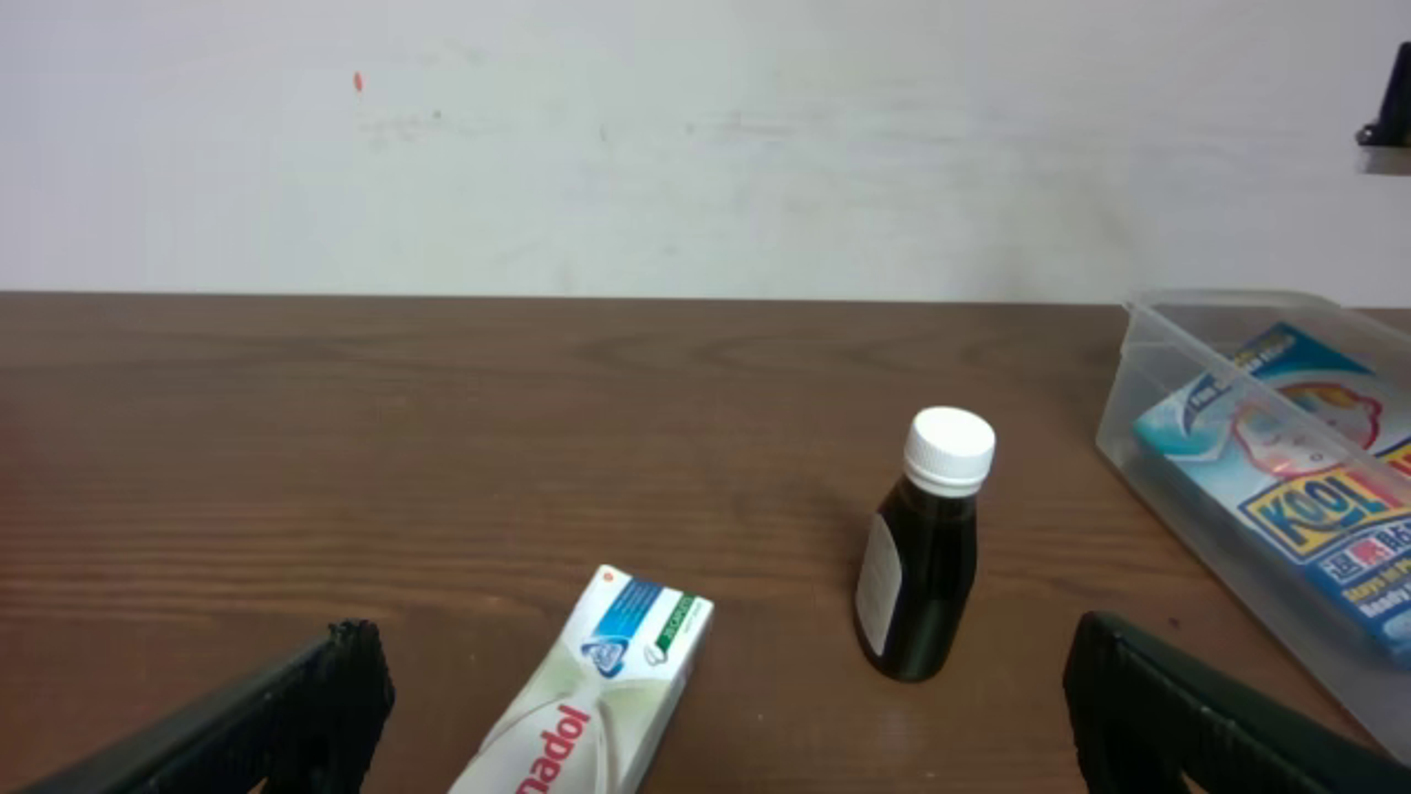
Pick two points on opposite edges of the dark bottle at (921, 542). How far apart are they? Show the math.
Actual span ≈ 3.9 cm
Edges: (872, 531), (975, 554)
Span in pixels = √((975 - 872)² + (554 - 531)²) = 106 px
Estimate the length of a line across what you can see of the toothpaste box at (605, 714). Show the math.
Actual span ≈ 4.9 cm
Edges: (539, 669), (654, 747)
Span in pixels = √((654 - 539)² + (747 - 669)²) = 139 px
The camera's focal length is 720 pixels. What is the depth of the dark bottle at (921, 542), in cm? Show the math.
Distance = focal length × actual span / span in pixels = 720 × 3.9 / 106 = 26.5 cm
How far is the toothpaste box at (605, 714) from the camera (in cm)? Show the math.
Distance = focal length × actual span / span in pixels = 720 × 4.9 / 139 = 25.4 cm
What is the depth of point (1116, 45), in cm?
53.7
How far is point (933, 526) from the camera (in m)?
0.261
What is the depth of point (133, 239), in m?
0.573
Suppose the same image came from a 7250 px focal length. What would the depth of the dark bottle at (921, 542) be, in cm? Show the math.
Distance = focal length × actual span / span in pixels = 7250 × 3.9 / 106 = 266.7 cm
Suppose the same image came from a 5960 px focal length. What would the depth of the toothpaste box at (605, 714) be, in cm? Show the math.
Distance = focal length × actual span / span in pixels = 5960 × 4.9 / 139 = 210.1 cm
